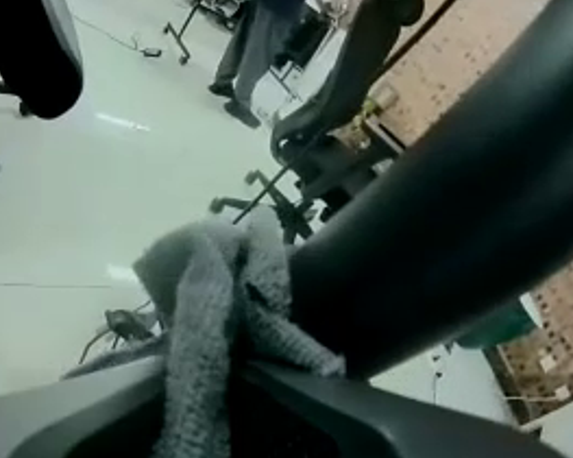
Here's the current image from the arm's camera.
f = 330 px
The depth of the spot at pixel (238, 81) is 203.3 centimeters.
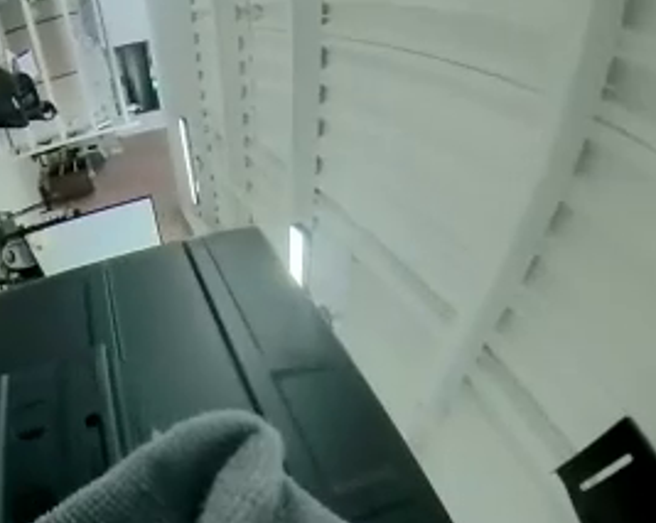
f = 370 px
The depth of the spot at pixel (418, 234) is 206.4 centimeters.
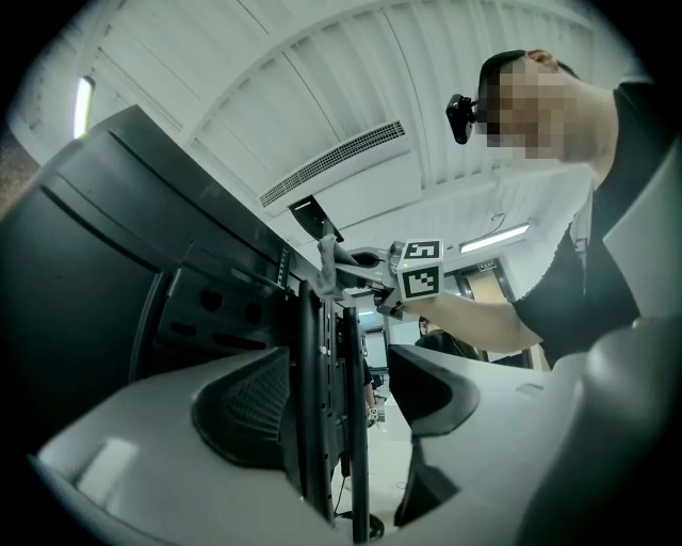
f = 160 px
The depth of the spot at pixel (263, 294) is 24.6 centimeters.
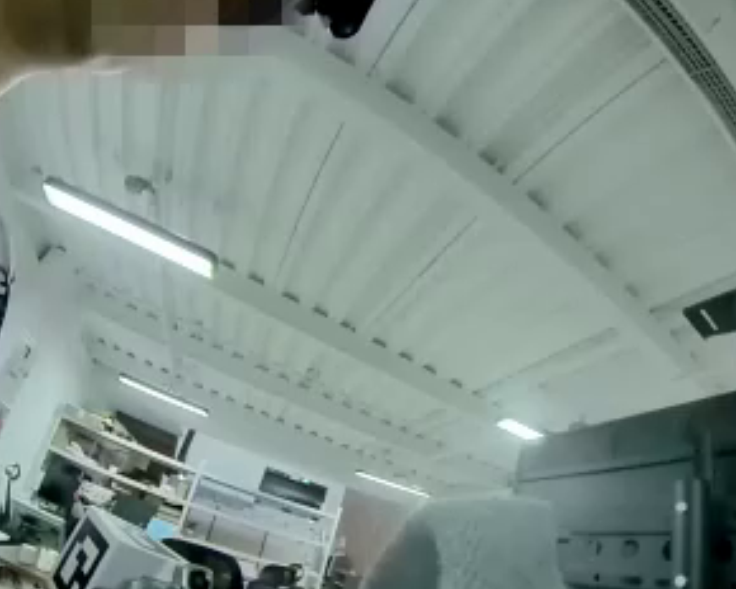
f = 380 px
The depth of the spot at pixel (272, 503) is 500.0 centimeters.
